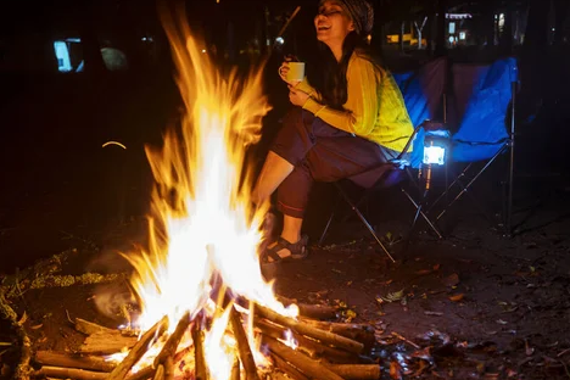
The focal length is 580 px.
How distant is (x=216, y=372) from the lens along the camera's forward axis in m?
2.95

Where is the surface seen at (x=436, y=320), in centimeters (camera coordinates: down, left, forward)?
(81, -93, 362)

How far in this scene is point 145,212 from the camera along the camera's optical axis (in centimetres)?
601

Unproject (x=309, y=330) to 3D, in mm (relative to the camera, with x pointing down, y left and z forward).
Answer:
(747, -132, 3093)

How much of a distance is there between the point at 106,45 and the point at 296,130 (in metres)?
31.7

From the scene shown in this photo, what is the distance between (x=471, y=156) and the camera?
16.7 ft

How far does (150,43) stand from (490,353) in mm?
38592

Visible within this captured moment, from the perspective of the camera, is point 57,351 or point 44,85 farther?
point 44,85

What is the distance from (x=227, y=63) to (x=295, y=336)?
26547 mm

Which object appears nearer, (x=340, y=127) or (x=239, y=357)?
(x=239, y=357)

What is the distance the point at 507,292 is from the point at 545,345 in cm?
76

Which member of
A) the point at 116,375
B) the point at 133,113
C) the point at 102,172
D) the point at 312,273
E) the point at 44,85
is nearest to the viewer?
the point at 116,375

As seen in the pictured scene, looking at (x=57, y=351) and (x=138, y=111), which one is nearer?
(x=57, y=351)

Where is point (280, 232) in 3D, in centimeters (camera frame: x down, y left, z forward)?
(38, 4, 532)

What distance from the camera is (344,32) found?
459cm

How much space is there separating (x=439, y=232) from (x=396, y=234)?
37cm

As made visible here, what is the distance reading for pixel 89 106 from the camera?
1674 cm

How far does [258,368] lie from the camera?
3013mm

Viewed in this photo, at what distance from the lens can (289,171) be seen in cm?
465

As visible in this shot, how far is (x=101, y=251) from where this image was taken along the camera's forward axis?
4.91 meters

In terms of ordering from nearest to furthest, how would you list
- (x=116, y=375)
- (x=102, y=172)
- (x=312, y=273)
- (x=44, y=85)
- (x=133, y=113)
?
(x=116, y=375) < (x=312, y=273) < (x=102, y=172) < (x=133, y=113) < (x=44, y=85)

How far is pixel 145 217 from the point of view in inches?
229

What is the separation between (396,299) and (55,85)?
74.5 feet
